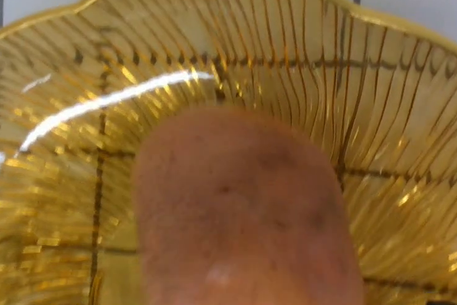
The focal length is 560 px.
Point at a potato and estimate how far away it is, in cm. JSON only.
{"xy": [252, 284], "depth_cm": 15.9}
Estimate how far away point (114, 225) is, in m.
0.226
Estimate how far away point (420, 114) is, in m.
0.188
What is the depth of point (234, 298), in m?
0.160
